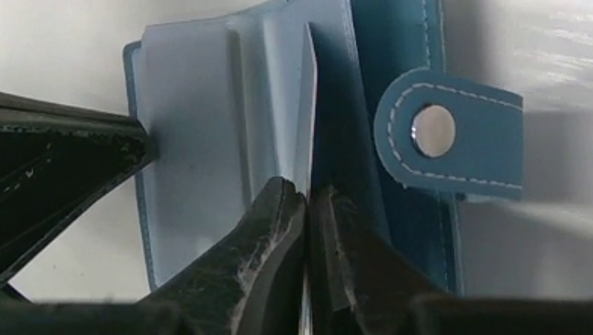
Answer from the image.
Need the farther of point 70,12 and point 542,77 from the camera.
Farther: point 70,12
Which one is less deep in the scene, point 23,224 or point 507,172?
Point 507,172 is closer.
What is the distance between the camera and point 243,305?
About 7.8 centimeters from the camera.
If I'm looking through this camera, how far away is point 477,189?
I'd say 13.4 centimeters.
